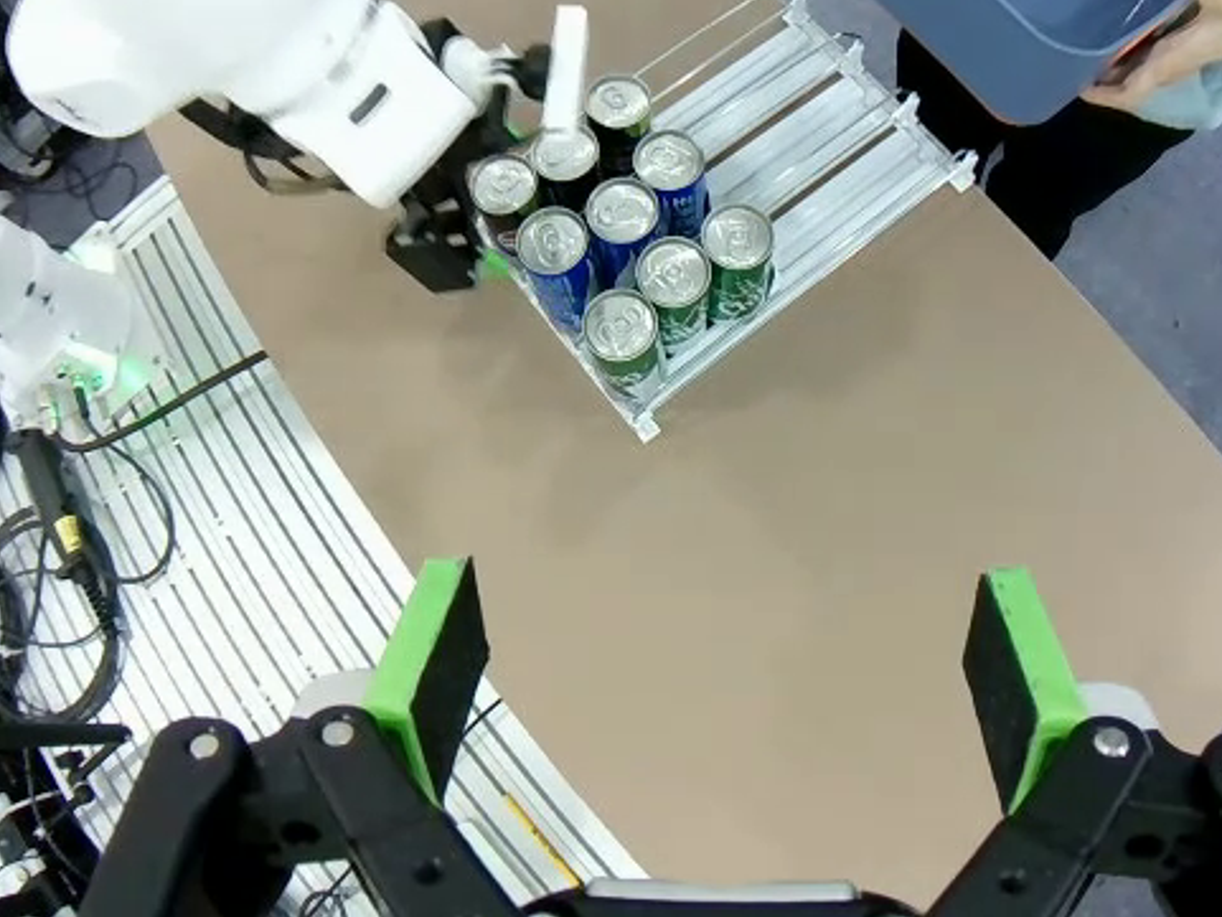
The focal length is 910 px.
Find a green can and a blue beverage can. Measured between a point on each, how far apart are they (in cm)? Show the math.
Green can: at (674, 270), depth ~ 62.9 cm
Blue beverage can: at (623, 214), depth ~ 64.1 cm
Offset in the image plane ~ 5.5 cm
Depth offset = 64.1 - 62.9 = 1.2 cm
Total distance = sqrt(offset in the image plane**2 + depth offset**2) = sqrt(5.5**2 + 1.2**2) = 5.6 cm
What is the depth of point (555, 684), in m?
0.68
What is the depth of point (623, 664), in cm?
68.1
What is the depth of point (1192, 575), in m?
0.69
